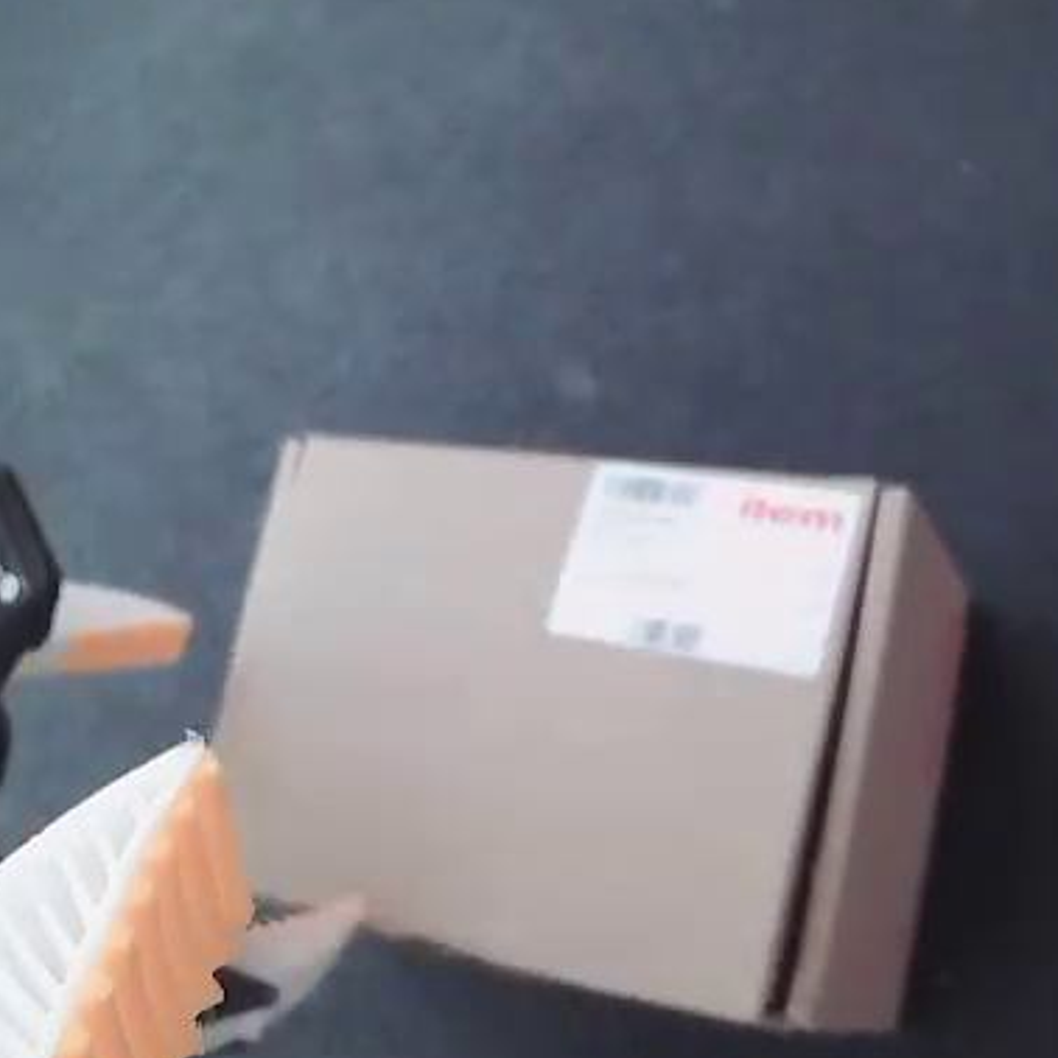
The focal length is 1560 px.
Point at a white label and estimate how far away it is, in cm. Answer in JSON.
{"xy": [701, 563], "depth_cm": 36.0}
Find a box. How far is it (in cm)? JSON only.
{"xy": [583, 715], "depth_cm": 35.8}
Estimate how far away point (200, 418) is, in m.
0.54
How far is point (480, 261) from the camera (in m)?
0.53
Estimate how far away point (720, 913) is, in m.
0.33
